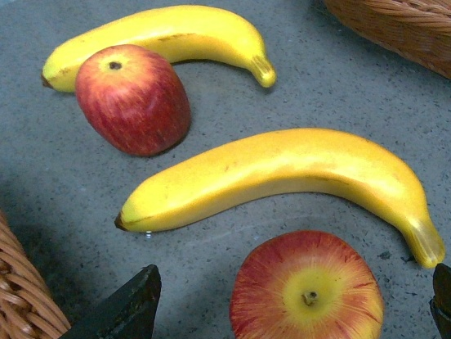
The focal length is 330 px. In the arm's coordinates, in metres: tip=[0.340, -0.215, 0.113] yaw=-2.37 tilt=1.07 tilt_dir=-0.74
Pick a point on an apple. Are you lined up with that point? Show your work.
Apple: at (307, 309)
Spot straight below the gripper: (290, 296)
Error right in the image ≈ 0.007 m
Error up in the image ≈ -0.004 m
Image right, in the arm's axes = (cos(yaw), sin(yaw)) = (cos(-2.37), sin(-2.37)) = (-0.717, -0.697)
Image up, in the arm's axes = (-sin(yaw), cos(yaw)) = (0.697, -0.717)
Move = error right · image right + error up · image up = 0.007 · (-0.717, -0.697) + (-0.004) · (0.697, -0.717) = (-0.008, -0.002) m
Target = tip + move = (0.340, -0.215) + (-0.008, -0.002) = (0.332, -0.217) m
Distance to move = √((-0.008)² + (-0.002)²) = 0.008 m
Lined up (within 0.02 m)? 0.008 < 0.02, so yes
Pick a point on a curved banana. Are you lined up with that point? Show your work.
Curved banana: at (320, 160)
Spot straight below the gripper: (290, 296)
Error right in the image ≈ 0.020 m
Error up in the image ≈ 0.085 m
Image right, in the arm's axes = (cos(yaw), sin(yaw)) = (cos(-2.37), sin(-2.37)) = (-0.717, -0.697)
Image up, in the arm's axes = (-sin(yaw), cos(yaw)) = (0.697, -0.717)
Move = error right · image right + error up · image up = 0.020 · (-0.717, -0.697) + 0.085 · (0.697, -0.717) = (0.045, -0.075) m
Target = tip + move = (0.340, -0.215) + (0.045, -0.075) = (0.385, -0.290) m
Distance to move = √(0.045² + (-0.075)²) = 0.087 m
Lined up (within 0.02 m)? 0.087 ≥ 0.02, so no
